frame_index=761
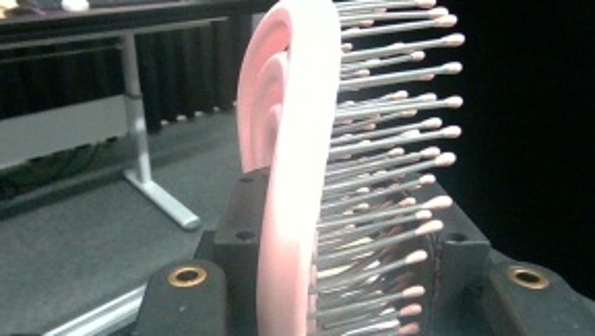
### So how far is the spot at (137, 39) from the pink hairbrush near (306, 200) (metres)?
Roughly 2.18m.

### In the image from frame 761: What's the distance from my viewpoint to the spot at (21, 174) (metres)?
Roughly 1.86m.

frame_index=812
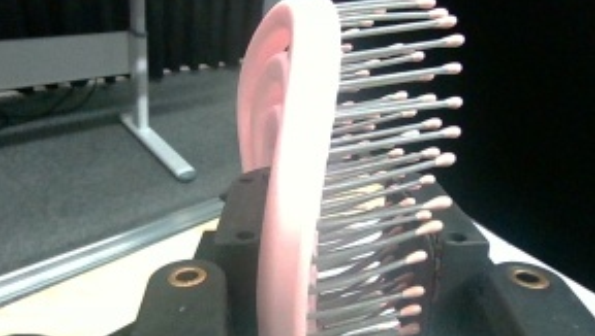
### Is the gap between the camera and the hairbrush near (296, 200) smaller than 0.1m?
Yes.

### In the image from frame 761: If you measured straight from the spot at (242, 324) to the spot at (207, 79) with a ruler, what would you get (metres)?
Roughly 2.45m.

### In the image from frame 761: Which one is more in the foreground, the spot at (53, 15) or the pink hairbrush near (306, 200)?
The pink hairbrush near (306, 200).

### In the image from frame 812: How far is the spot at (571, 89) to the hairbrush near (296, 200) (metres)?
Roughly 0.85m.

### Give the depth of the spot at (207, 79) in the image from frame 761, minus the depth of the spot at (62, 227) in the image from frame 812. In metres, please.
1.15m.

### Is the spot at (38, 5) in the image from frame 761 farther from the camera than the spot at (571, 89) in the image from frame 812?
Yes.

